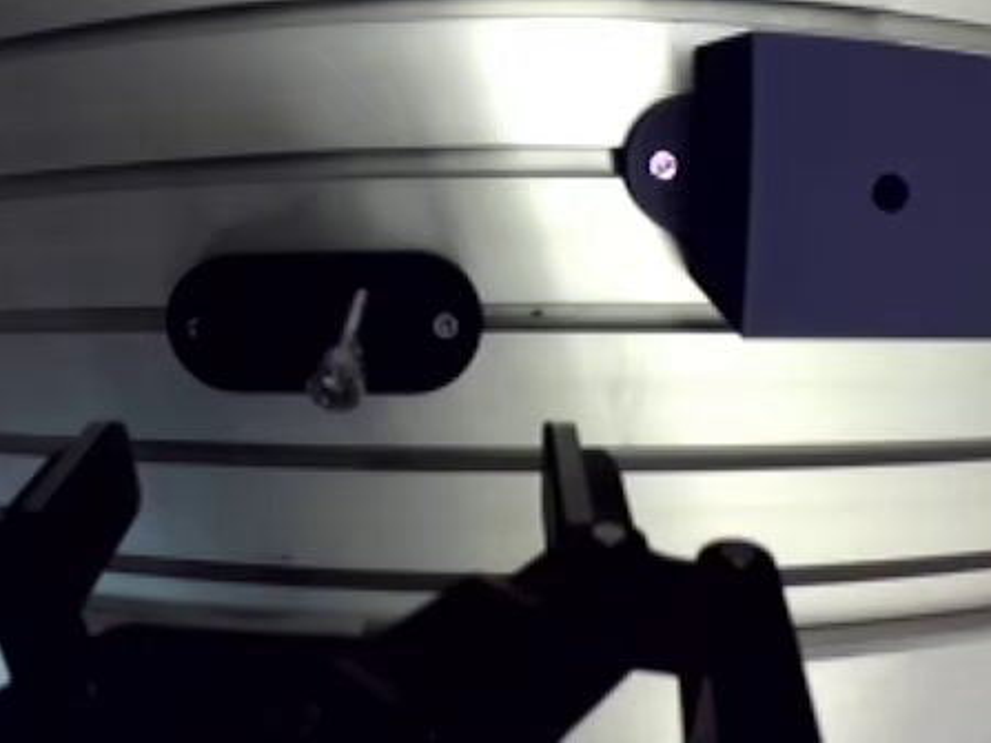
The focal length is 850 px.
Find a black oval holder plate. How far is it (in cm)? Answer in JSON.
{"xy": [258, 304], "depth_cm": 26.1}
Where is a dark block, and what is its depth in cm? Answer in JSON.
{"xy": [848, 185], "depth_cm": 18.9}
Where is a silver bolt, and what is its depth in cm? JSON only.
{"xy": [661, 163], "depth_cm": 25.0}
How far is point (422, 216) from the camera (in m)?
0.266
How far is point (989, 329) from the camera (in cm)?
19.7
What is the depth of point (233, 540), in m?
0.302
